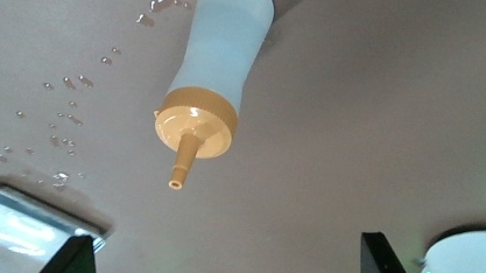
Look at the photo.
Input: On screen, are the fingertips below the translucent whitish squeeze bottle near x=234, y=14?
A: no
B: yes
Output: B
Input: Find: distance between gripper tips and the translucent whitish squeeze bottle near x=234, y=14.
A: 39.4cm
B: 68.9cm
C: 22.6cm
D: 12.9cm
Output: C
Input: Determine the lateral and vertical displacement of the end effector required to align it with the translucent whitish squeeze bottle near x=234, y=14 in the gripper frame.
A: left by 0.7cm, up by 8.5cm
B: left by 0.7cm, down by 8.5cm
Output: A
